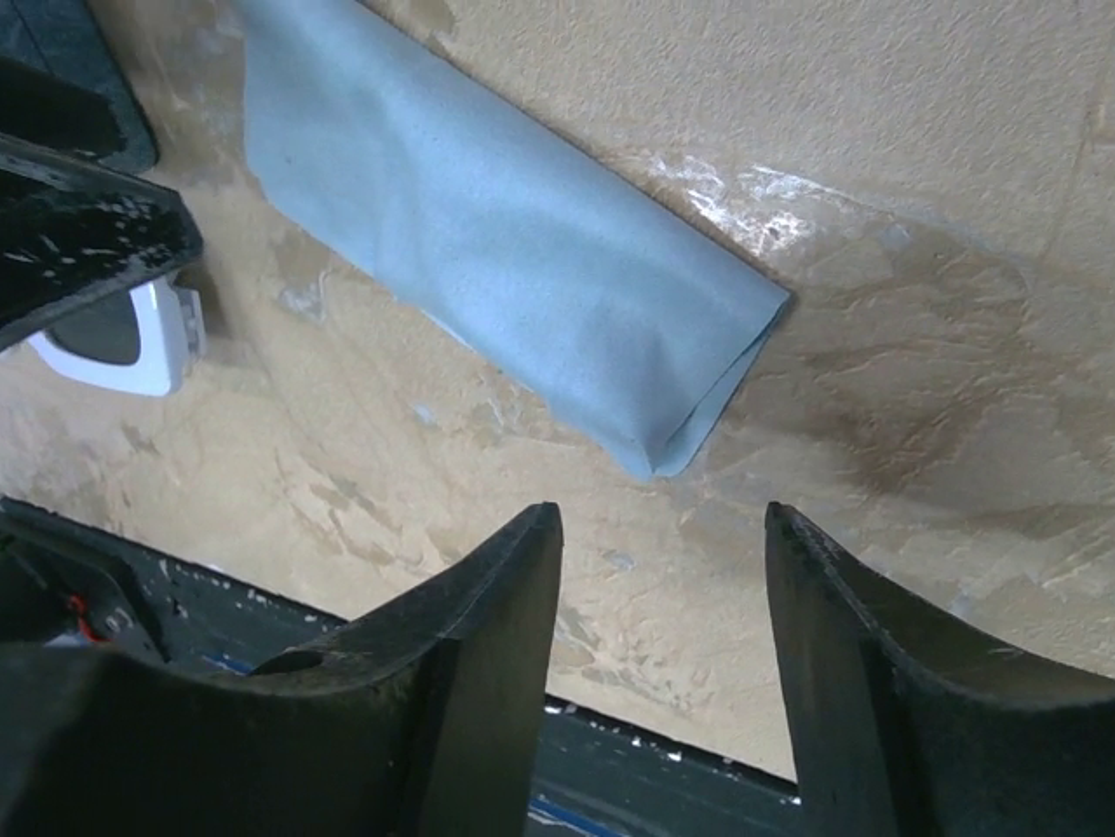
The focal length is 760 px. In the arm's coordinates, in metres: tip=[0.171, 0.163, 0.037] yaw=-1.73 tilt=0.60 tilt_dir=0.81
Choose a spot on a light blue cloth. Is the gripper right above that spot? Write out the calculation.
Light blue cloth: pixel (617, 313)
Where the gripper would land: (728, 483)
Gap right in the image ≈ -0.023 m
Gap up in the image ≈ 0.040 m
Image right, in the arm's axes = (cos(yaw), sin(yaw)) = (cos(-1.73), sin(-1.73)) = (-0.159, -0.987)
Image up, in the arm's axes = (-sin(yaw), cos(yaw)) = (0.987, -0.159)
Move = gap right × image right + gap up × image up = -0.023 × (-0.159, -0.987) + 0.040 × (0.987, -0.159) = (0.043, 0.016) m
Target = tip + move = (0.171, 0.163) + (0.043, 0.016) = (0.214, 0.179) m
Distance to move = √(0.043² + 0.016²) = 0.046 m
Lined up (within 0.02 m)? 0.046 ≥ 0.02, so no
